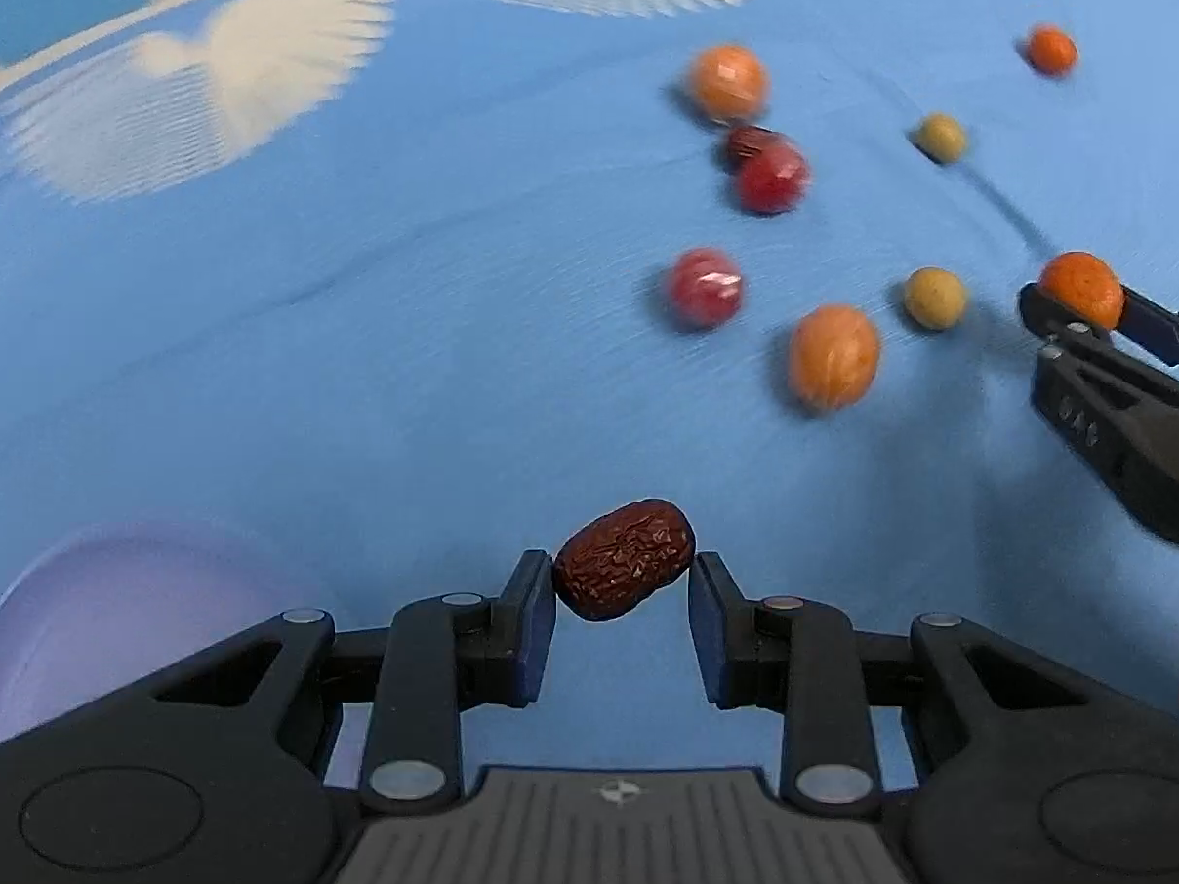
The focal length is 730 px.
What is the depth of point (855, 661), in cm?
8.5
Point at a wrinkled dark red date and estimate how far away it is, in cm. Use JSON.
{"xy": [623, 556], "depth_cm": 14.6}
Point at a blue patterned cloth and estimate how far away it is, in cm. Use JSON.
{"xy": [354, 346], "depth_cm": 27.8}
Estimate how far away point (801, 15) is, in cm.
39.3
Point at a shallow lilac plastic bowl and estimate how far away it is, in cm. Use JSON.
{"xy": [91, 620], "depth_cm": 20.7}
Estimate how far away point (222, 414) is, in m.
0.263
